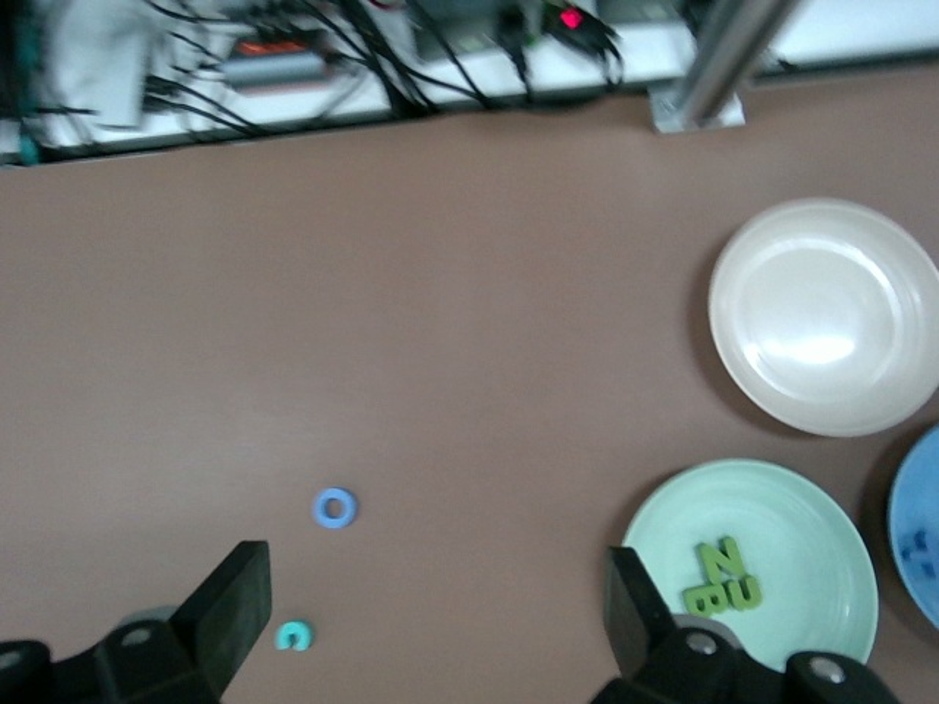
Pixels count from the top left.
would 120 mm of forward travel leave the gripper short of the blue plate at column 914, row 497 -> Yes
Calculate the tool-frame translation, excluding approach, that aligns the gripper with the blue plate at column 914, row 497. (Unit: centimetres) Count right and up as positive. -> [+35.1, -7.0]
